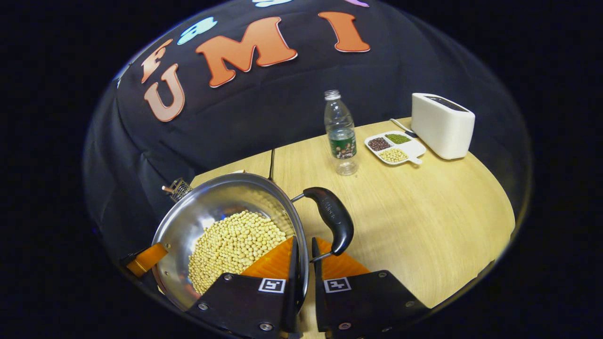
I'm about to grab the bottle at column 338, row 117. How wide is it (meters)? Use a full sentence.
The width across the bottle at column 338, row 117 works out to 0.059 m.
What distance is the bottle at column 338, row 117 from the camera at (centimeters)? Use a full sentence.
The range from the camera to the bottle at column 338, row 117 is 26.9 cm.
